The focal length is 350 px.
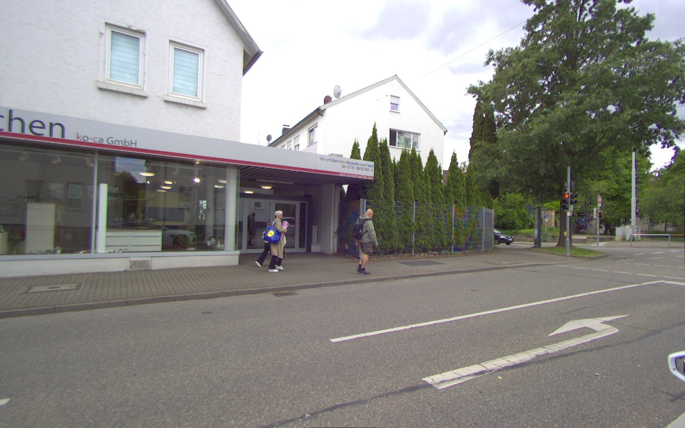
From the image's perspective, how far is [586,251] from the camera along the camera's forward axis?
17.5 meters

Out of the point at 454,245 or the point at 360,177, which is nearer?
the point at 360,177

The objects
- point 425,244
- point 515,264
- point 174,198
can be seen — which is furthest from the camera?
point 174,198

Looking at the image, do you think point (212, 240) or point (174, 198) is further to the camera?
point (174, 198)

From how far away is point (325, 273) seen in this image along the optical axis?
9353mm

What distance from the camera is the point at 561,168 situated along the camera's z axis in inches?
771

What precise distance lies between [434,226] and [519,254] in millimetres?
4269

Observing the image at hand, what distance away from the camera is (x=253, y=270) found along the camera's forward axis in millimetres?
9272

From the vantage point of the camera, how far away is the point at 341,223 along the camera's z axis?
14348 mm

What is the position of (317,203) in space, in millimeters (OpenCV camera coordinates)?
(-1210, -540, 15570)

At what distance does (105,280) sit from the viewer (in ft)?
24.7

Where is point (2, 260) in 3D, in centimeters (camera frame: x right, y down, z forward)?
(-751, 92, 770)

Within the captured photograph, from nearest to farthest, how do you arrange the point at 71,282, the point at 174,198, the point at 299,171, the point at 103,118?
the point at 71,282, the point at 103,118, the point at 299,171, the point at 174,198

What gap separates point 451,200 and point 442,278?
6.98 meters

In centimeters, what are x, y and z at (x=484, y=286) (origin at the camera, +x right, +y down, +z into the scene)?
(328, 158, 828)

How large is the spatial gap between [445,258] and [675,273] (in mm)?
6833

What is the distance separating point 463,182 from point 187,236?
12.2m

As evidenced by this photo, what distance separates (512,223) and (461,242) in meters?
27.7

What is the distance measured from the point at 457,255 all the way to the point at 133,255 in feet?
36.7

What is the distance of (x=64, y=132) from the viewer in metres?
7.87

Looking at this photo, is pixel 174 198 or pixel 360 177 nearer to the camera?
pixel 360 177

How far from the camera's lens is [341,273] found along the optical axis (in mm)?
9549

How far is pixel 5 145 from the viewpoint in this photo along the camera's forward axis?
1046 centimetres
